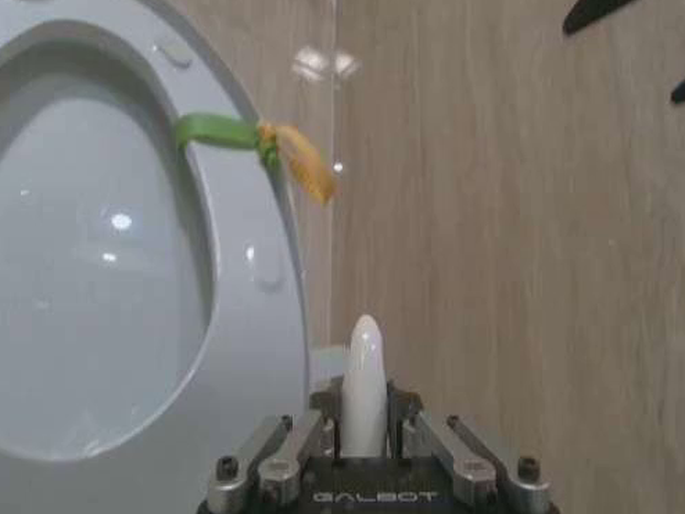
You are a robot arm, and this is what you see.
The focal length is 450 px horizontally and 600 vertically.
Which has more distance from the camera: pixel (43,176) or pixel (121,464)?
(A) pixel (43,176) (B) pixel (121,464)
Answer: A
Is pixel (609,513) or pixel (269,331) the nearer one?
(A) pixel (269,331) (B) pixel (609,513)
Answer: A
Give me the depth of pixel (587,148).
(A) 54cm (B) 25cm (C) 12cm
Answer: A
